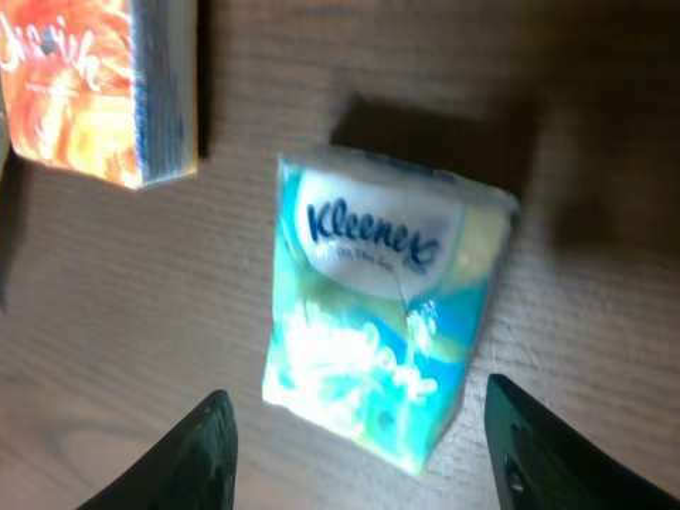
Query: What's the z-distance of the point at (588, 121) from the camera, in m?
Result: It's 0.100 m away.
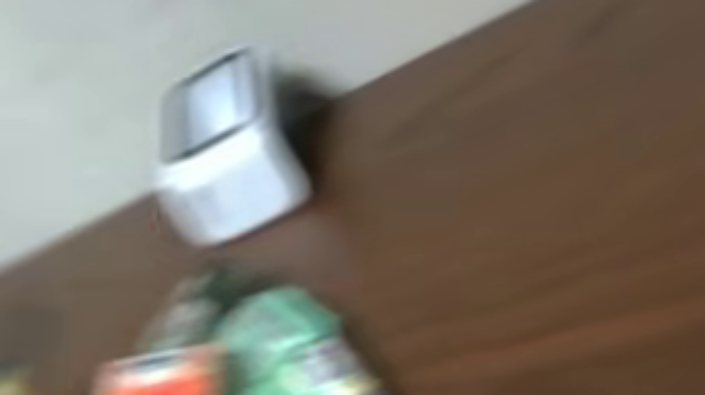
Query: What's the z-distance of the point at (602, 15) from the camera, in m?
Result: It's 0.505 m away.
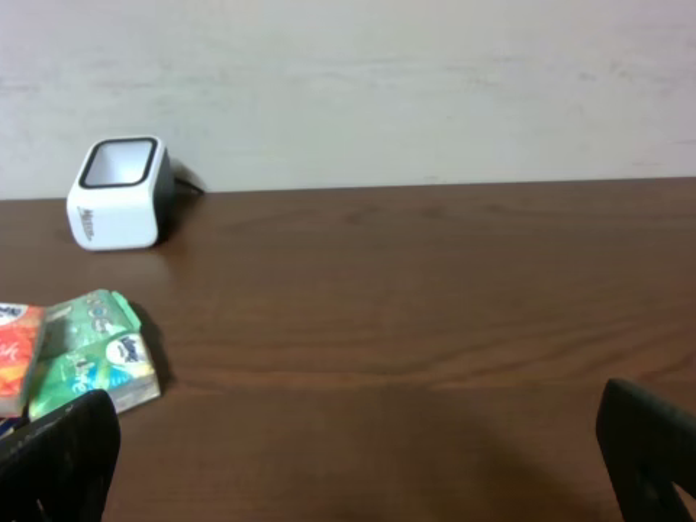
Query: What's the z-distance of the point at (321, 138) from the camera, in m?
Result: It's 0.577 m away.
